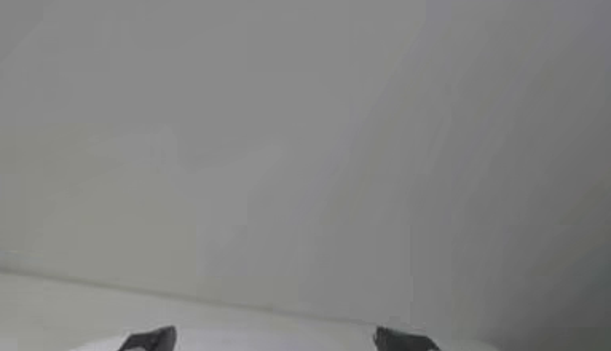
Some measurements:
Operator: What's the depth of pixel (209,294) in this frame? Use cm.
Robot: roughly 62.8 centimeters
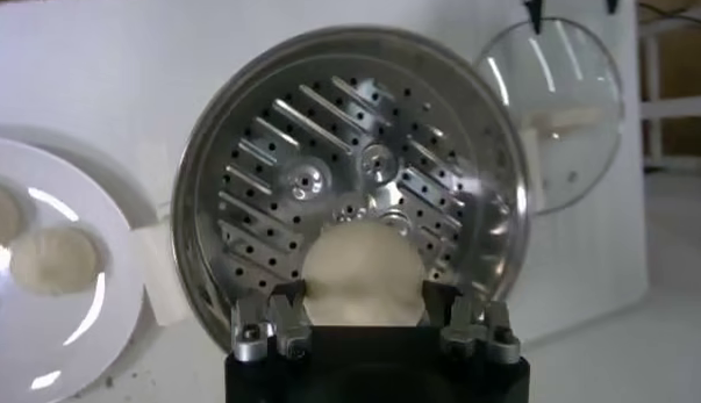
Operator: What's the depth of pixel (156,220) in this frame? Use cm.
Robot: roughly 45.9 centimeters
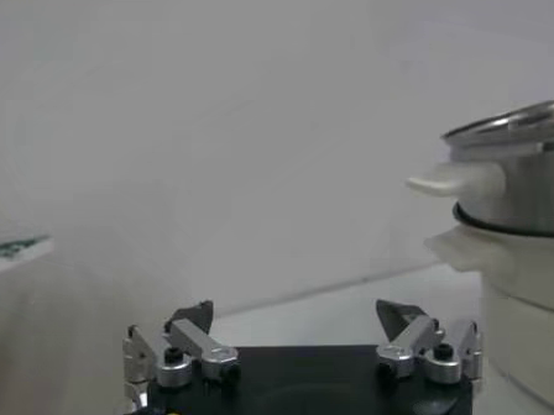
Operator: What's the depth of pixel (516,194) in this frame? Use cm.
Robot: roughly 26.6 centimeters
